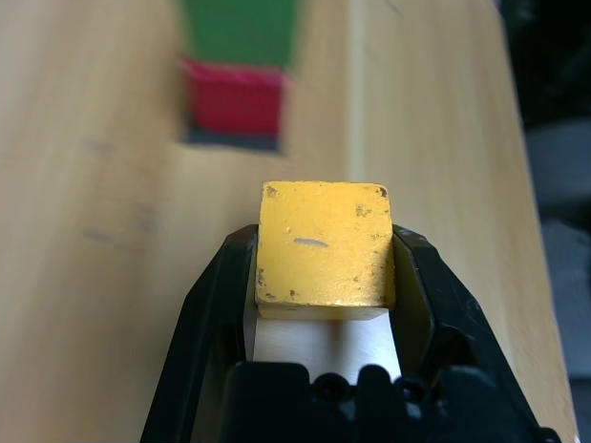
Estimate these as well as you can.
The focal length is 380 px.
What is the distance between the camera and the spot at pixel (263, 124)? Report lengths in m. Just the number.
0.174

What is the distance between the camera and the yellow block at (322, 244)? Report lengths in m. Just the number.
0.109

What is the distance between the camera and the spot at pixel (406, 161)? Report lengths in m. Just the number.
0.179

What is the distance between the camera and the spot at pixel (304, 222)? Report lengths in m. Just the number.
0.112

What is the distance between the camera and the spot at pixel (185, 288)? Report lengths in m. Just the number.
0.148

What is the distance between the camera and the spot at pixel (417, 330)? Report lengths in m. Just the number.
0.085

